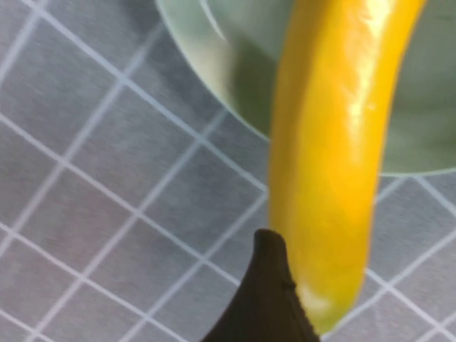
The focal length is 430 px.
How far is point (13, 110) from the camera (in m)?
0.191
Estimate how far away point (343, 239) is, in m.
0.134
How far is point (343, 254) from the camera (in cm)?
13.6
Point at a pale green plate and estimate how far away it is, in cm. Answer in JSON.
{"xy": [213, 50], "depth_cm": 16.4}
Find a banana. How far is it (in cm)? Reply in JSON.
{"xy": [327, 164], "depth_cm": 12.6}
